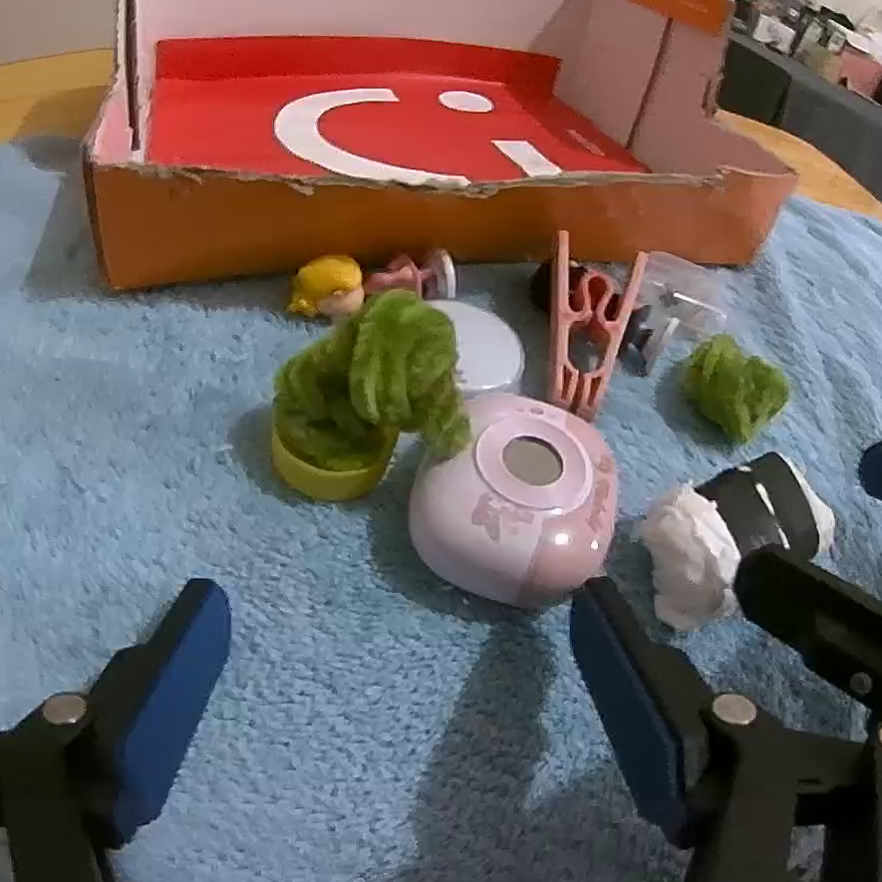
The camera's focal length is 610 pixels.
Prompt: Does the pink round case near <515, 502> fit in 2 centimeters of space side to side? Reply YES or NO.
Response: NO

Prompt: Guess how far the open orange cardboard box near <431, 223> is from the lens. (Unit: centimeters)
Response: Approximately 17.9 centimeters.

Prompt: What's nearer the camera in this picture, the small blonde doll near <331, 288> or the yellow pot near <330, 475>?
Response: The yellow pot is closest.

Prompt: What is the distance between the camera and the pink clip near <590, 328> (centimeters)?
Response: 17.7 centimeters or so.

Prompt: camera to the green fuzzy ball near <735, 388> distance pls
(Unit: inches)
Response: 6.5 inches, roughly.

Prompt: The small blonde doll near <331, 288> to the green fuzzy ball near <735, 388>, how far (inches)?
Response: Close to 4.9 inches.

